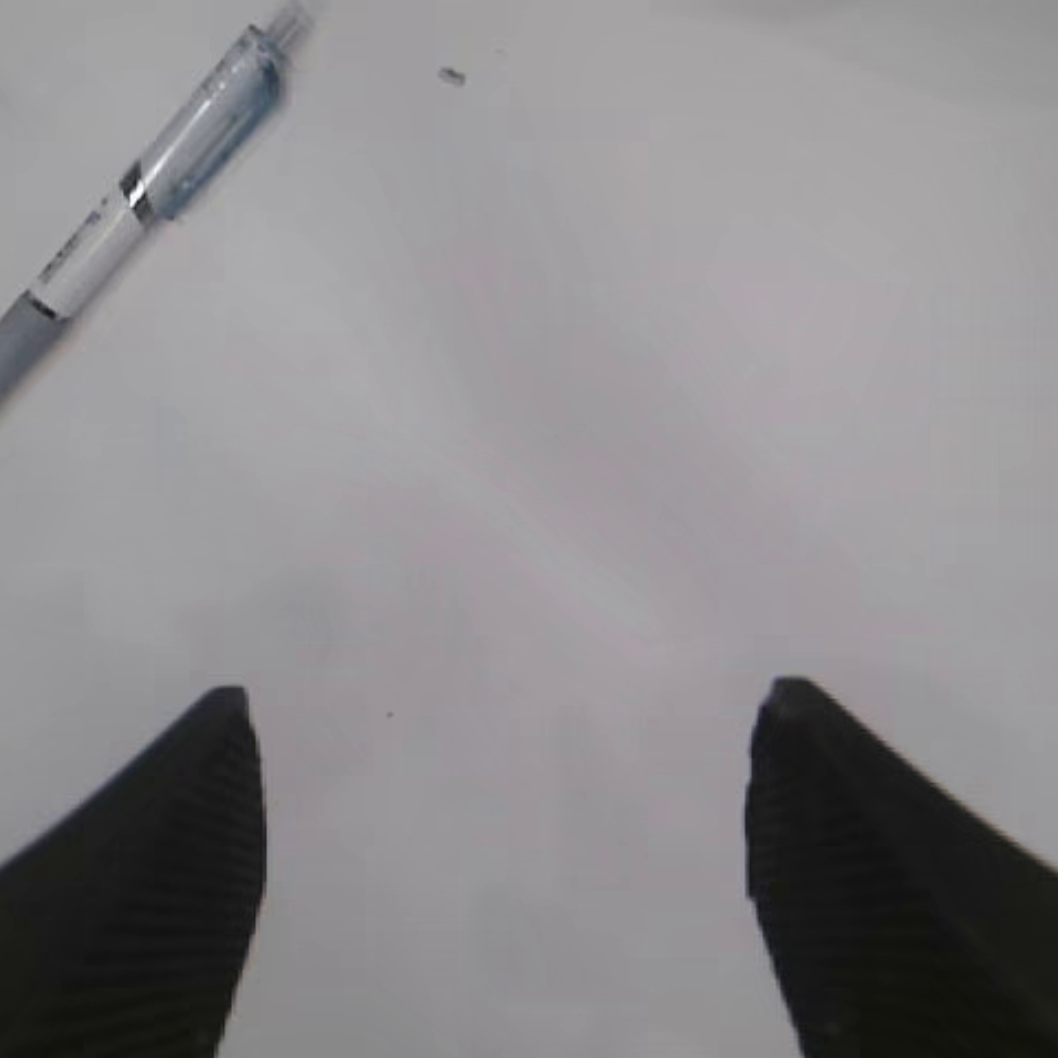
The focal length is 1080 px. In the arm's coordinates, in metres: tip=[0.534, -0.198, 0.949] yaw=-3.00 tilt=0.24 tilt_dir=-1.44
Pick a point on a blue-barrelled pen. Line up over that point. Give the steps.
Blue-barrelled pen: pixel (100, 232)
Where the gripper would land: (488, 473)
Gap right in the image ≈ -0.093 m
Gap up in the image ≈ 0.060 m
Image right, in the arm's axes = (cos(yaw), sin(yaw)) = (cos(-3.00), sin(-3.00)) = (-0.990, -0.141)
Image up, in the arm's axes = (-sin(yaw), cos(yaw)) = (0.141, -0.990)
Move = gap right × image right + gap up × image up = -0.093 × (-0.990, -0.141) + 0.060 × (0.141, -0.990) = (0.101, -0.046) m
Target = tip + move = (0.534, -0.198) + (0.101, -0.046) = (0.635, -0.244) m
Length of the move = √(0.101² + (-0.046)²) = 0.111 m
Lined up already (within 0.02 m)? 0.111 ≥ 0.02, so no
